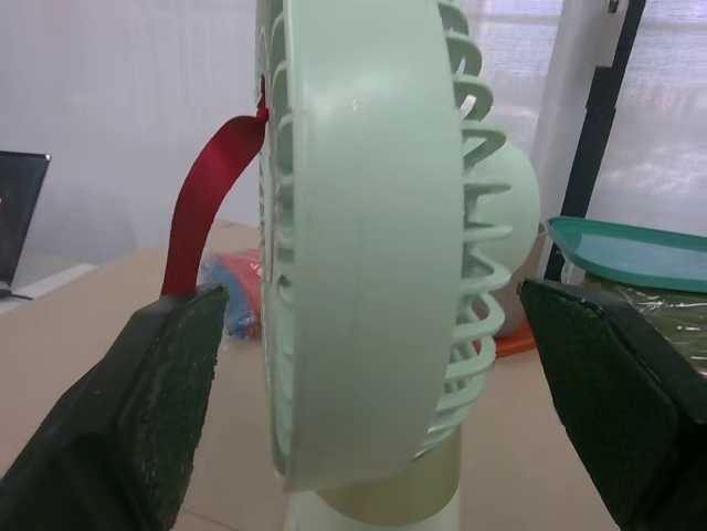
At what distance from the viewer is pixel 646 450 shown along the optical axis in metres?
0.062

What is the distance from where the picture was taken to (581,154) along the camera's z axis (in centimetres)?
56.9

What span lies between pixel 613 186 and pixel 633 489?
63.4 cm

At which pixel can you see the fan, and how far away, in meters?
(354, 221), 0.061 meters

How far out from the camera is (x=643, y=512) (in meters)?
0.064

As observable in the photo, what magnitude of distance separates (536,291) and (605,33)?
1.882 feet

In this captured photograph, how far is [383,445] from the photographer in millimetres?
78

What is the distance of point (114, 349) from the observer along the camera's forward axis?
6.5 centimetres

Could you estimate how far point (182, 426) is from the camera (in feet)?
0.238

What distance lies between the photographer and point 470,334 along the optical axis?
0.074 meters

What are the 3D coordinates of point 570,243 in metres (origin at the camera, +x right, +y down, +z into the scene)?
(0.208, -0.020, 0.422)

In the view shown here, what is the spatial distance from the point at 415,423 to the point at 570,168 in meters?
0.612

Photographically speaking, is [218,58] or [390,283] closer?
[390,283]

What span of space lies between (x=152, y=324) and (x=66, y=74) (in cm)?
92.9

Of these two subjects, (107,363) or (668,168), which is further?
(668,168)

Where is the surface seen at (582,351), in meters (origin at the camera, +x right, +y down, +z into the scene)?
(0.040, 0.016, 0.077)

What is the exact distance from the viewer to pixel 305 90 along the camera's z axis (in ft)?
0.203
